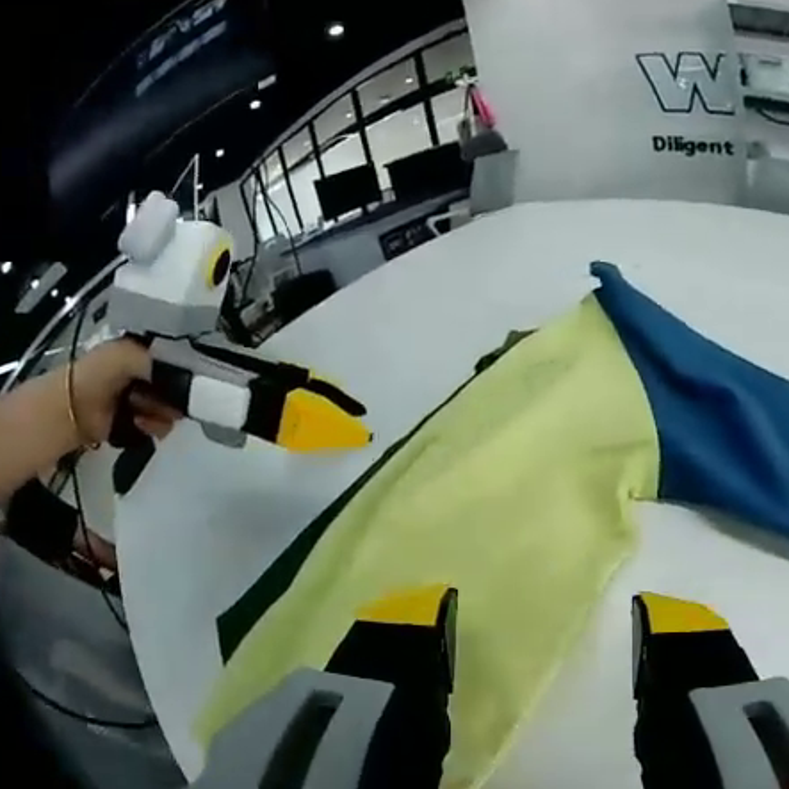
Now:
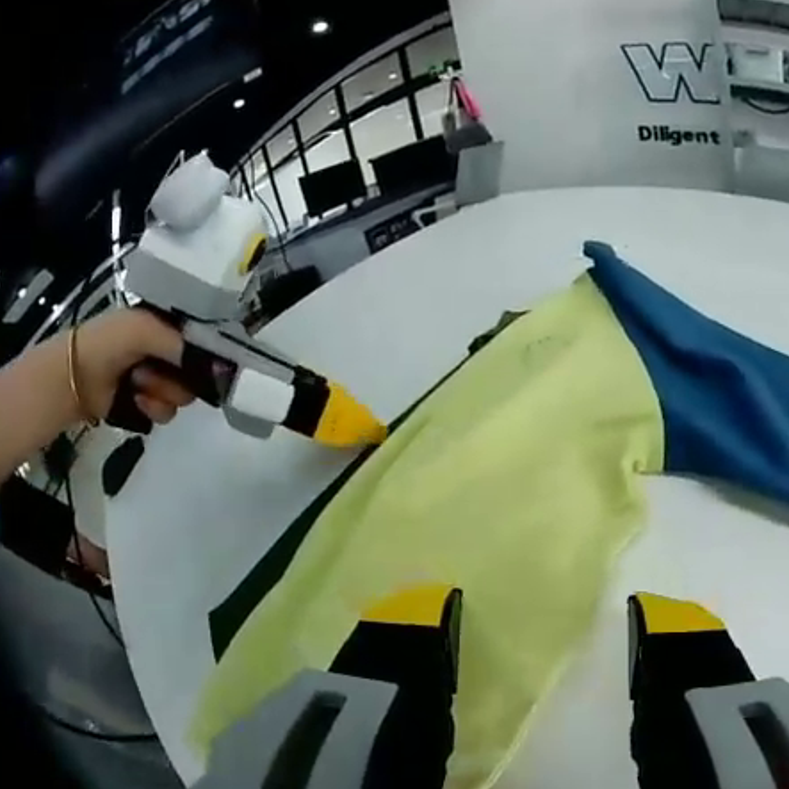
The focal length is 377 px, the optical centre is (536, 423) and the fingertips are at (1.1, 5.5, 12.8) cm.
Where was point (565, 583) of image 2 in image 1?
[558, 601]
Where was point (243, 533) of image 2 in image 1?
[249, 542]
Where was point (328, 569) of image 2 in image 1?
[335, 580]
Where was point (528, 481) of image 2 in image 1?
[525, 503]
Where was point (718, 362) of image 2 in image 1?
[715, 388]
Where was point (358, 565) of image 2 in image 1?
[362, 576]
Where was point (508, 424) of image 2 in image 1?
[508, 448]
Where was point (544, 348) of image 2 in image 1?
[546, 370]
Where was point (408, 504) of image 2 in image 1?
[412, 520]
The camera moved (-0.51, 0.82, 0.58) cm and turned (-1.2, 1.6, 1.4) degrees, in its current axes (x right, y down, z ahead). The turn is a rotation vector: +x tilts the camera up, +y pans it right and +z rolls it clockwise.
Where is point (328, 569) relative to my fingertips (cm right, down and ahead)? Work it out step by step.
Match in image 1: (335, 580)
Lens distortion: too large to triangulate
Depth by eye: about 13.5 cm
Right of the camera: about -8.9 cm
Down from the camera: about 6.3 cm
Offset = (right, down, depth) - fingertips = (-8.9, 6.3, 13.5) - (1.1, 5.5, 12.8) = (-10.0, 0.8, 0.7) cm
Would closing now pinch that exact spot? no
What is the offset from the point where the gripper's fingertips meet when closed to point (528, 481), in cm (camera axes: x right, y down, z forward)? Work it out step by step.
Match in image 1: (525, 503)
Lens distortion: too large to triangulate
Depth by eye: about 16.3 cm
Right of the camera = (x - centre x) * depth / focal length = (528 - 536) * 16.3 / 377 = -0.3 cm
Down from the camera = (y - centre y) * depth / focal length = (481 - 423) * 16.3 / 377 = 2.5 cm
Offset = (right, down, depth) - fingertips = (-0.3, 2.5, 16.3) - (1.1, 5.5, 12.8) = (-1.4, -3.0, 3.5) cm
Would closing now pinch that exact spot? no
